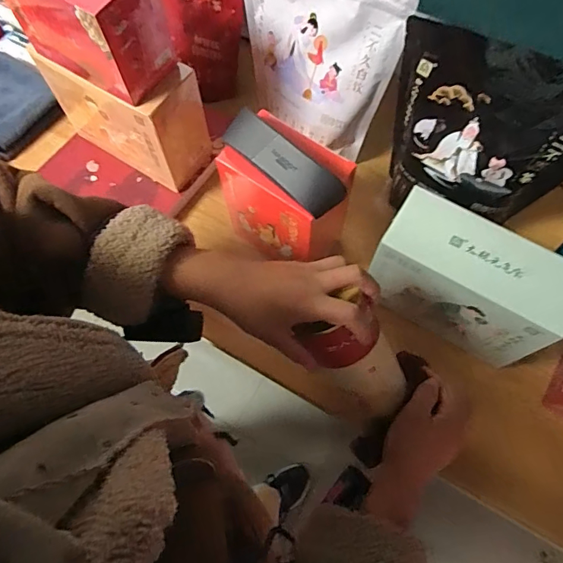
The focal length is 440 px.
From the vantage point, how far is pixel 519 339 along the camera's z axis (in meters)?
0.48

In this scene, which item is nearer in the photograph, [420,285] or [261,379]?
[420,285]

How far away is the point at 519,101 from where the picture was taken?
44.8cm

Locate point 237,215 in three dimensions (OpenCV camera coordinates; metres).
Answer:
(-0.056, -0.085, 0.577)

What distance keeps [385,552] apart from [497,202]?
1.389 feet

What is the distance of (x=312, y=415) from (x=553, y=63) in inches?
44.20

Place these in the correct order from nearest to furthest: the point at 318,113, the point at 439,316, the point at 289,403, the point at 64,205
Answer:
1. the point at 64,205
2. the point at 439,316
3. the point at 318,113
4. the point at 289,403

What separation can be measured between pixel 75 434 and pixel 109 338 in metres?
0.09

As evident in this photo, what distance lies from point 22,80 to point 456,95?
65.1 centimetres

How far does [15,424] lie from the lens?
21.2cm

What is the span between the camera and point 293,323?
0.38 metres

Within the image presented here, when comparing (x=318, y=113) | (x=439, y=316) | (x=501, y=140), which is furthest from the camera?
(x=318, y=113)

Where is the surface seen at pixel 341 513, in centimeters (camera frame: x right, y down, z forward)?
(5.4, 20.9, 39.0)

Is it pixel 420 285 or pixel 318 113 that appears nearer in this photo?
pixel 420 285

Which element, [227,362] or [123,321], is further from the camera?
[227,362]

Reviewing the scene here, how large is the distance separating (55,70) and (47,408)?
470 millimetres

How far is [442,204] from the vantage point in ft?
1.61

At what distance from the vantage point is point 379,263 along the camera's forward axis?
20.07 inches

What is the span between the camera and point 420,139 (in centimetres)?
54.0

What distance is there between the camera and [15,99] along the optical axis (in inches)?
28.03

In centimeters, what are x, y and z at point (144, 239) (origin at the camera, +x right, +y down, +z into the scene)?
(-11.4, -3.4, 37.3)

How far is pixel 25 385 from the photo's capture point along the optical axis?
0.738 feet

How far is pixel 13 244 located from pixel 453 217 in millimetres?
417
